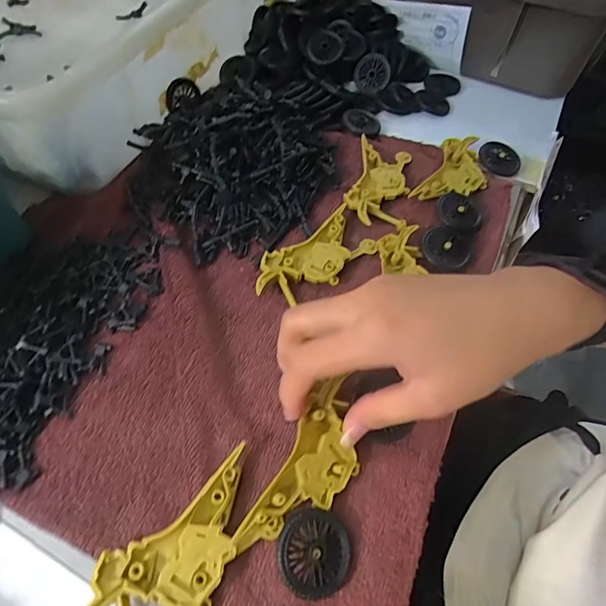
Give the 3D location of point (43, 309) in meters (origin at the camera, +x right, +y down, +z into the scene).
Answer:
(-0.170, 0.004, 0.271)

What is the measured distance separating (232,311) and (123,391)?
0.086 m

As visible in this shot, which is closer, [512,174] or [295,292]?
[295,292]

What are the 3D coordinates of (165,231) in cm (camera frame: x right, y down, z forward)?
(-10.6, -5.5, 31.9)

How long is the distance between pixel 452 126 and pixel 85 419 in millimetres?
447

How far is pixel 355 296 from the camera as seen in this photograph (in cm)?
20.4

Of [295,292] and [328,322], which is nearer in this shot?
[328,322]

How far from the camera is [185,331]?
27.0 centimetres

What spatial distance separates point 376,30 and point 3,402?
48.0 centimetres

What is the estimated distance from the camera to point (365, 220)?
1.067 ft

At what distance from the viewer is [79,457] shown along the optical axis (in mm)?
237

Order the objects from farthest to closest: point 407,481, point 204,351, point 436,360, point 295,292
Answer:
point 295,292
point 204,351
point 407,481
point 436,360

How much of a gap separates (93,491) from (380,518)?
0.156m

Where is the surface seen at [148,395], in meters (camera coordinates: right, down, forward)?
(-0.096, 0.058, 0.258)

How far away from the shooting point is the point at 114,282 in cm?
30.0

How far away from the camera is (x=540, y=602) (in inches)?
10.37

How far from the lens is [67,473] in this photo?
23.1 cm

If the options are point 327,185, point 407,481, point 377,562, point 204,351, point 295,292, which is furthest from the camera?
point 327,185

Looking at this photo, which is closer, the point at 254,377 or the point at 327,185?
the point at 254,377

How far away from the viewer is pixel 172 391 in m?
0.260

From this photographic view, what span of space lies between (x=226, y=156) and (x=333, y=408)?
233 millimetres

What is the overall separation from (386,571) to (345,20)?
489mm

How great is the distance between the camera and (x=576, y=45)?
390 mm
